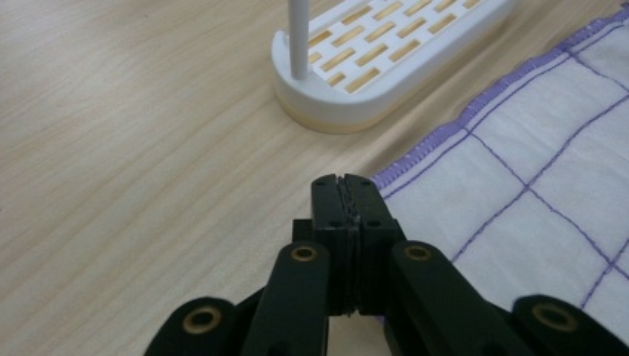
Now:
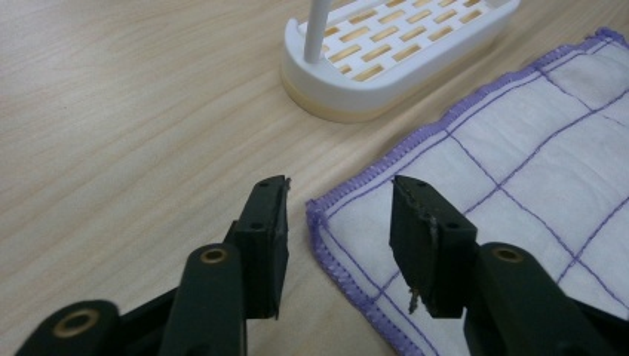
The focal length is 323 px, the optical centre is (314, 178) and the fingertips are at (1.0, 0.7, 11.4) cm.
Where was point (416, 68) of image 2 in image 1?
[415, 69]
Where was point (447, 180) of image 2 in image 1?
[473, 182]
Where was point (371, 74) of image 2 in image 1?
[366, 80]
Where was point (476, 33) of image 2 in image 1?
[484, 18]
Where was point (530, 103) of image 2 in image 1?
[557, 91]
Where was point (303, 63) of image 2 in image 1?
[291, 79]
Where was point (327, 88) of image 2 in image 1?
[316, 104]
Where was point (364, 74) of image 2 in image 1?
[358, 81]
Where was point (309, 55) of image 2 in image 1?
[296, 71]
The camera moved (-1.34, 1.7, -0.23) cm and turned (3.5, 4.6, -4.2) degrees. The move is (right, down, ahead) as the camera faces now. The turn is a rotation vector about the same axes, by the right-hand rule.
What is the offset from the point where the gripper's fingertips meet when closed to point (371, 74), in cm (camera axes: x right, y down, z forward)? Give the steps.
Same point in image 1: (366, 80)
Lens distortion: small
Without the rotation = (366, 80) rotated by (-3.5, -4.6, 4.2) degrees = (345, 105)
Shift in y = 105 - 74 = 31 px
Pixels from centre = 105 - 178 = -73 px
Depth = (focal length · move down - pixels from centre · move ahead) / shift = (323 · 1.7 - (-73) · (-0.23)) / 31 = (549.1 - 16.79) / 31 = 532.31 / 31 = 17.2 cm
Right of the camera = (x - centre x) · depth / focal length = (371 - 314) · 17.2 / 323 = 3.0 cm
Down from the camera = (y - centre y) · depth / focal length = (74 - 178) · 17.2 / 323 = -5.5 cm
From the fingertips = (right, down, depth) - fingertips = (3.0, -5.5, 17.2) - (1.0, 0.7, 11.4) = (2.0, -6.2, 5.8) cm
Would closing now pinch that exact spot? no
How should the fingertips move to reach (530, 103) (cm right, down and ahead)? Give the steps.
Same point in image 1: (557, 91)
Lens distortion: small
Without the rotation = (557, 91) rotated by (-3.5, -4.6, 4.2) degrees = (521, 132)
Shift in y = 132 - 103 = 29 px
Pixels from centre = 132 - 178 = -46 px
Depth = (focal length · move down - pixels from centre · move ahead) / shift = (323 · 1.7 - (-46) · (-0.23)) / 29 = (549.1 - 10.58) / 29 = 538.52 / 29 = 18.6 cm
Right of the camera ≈ 12.6 cm
Down from the camera ≈ -4.4 cm
From the fingertips = (right, down, depth) - fingertips = (12.6, -4.4, 18.6) - (1.0, 0.7, 11.4) = (11.6, -5.1, 7.2) cm
Would closing now pinch that exact spot? no
